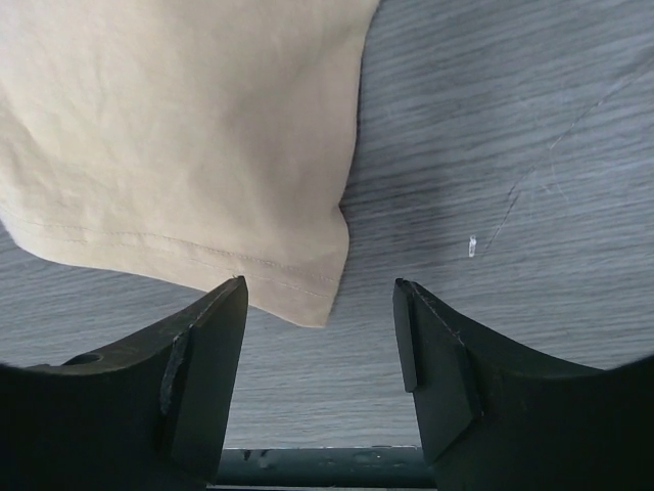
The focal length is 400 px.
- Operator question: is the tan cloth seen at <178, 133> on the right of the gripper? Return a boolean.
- False
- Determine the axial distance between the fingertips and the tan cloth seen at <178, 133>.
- Approximately 5.2 cm.
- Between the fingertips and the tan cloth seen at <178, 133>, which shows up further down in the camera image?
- The fingertips.
